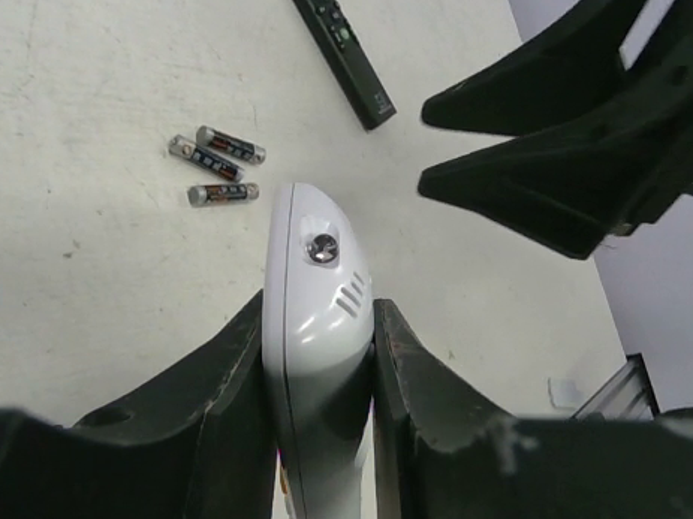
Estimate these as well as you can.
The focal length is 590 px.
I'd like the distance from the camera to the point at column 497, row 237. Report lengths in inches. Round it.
Approximately 23in
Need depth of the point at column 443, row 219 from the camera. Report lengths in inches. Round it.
Approximately 20in
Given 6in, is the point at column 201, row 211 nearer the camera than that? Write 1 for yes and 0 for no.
0
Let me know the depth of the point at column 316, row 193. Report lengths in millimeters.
Approximately 117mm
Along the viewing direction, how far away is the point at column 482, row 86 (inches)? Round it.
Approximately 11in
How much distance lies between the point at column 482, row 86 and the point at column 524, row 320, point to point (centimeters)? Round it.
Approximately 35cm
